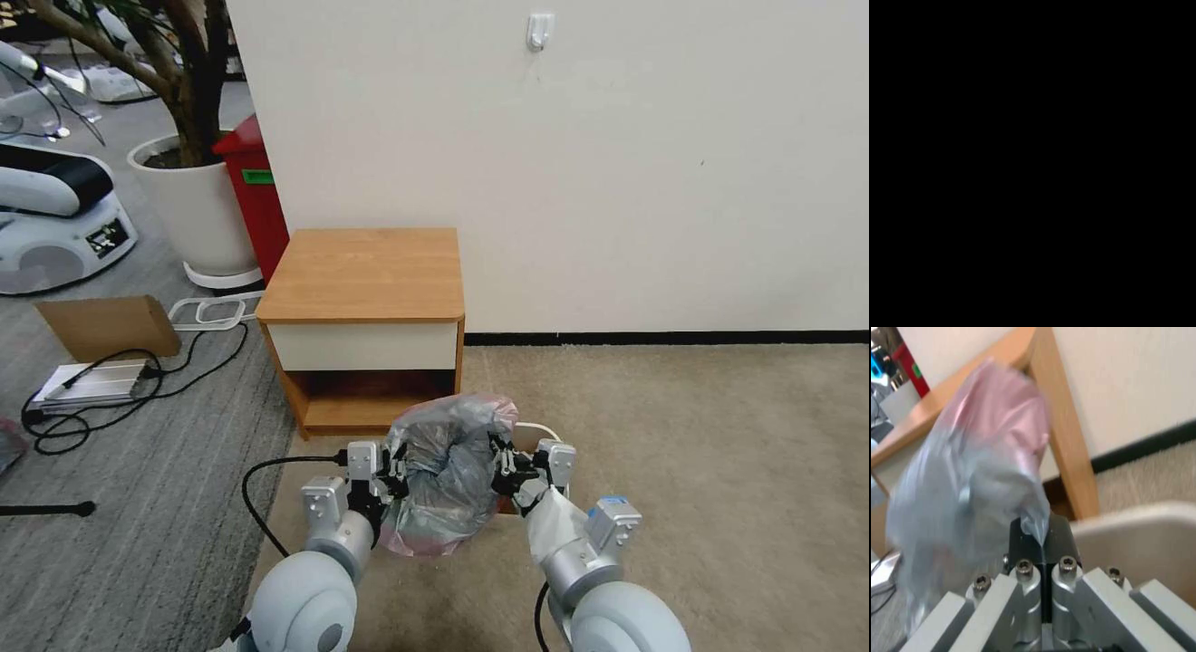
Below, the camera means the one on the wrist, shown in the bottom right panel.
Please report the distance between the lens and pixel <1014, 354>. Estimated at 31.9 cm.
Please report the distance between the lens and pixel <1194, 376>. Estimated at 62.3 cm.
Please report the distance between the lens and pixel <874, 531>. Estimated at 104.7 cm.
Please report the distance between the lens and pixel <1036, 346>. Estimated at 36.2 cm.
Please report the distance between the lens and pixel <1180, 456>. Estimated at 69.4 cm.
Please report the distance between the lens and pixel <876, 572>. Estimated at 98.8 cm.
